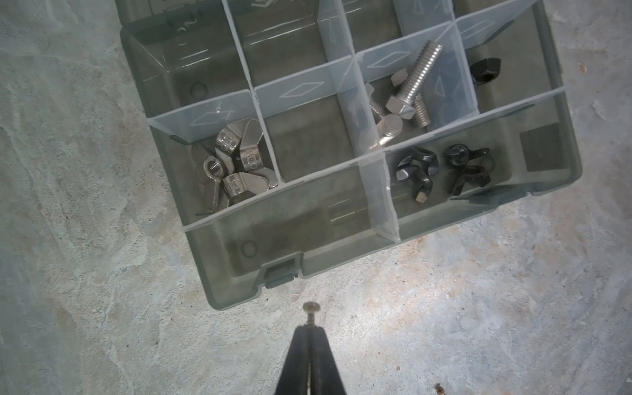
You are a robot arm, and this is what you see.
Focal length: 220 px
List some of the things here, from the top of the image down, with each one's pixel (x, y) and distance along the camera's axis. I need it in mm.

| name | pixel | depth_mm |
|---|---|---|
| black hex nut | [485, 70] | 191 |
| silver hex bolt | [399, 77] | 189 |
| silver hex bolt | [402, 104] | 178 |
| silver hex bolt | [379, 112] | 190 |
| silver hex bolt | [391, 125] | 158 |
| clear plastic organizer box | [501, 131] | 213 |

